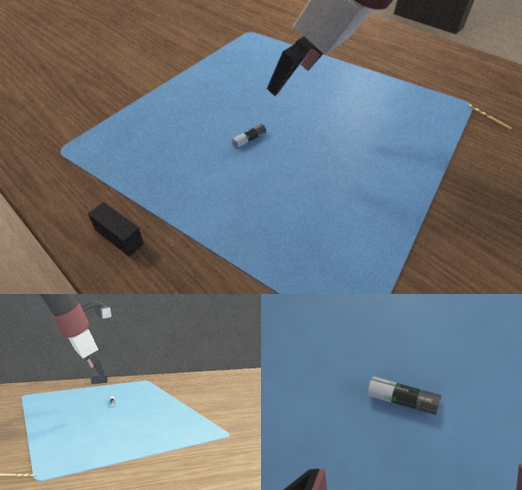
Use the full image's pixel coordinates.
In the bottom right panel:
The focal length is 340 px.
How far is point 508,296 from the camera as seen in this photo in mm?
247

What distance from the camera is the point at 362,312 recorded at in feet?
0.85

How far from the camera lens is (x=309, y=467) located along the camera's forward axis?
0.25 m

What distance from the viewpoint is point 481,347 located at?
245 millimetres

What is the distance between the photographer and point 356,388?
253 mm

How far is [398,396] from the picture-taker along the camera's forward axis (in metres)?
0.23

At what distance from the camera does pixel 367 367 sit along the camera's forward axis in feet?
0.83
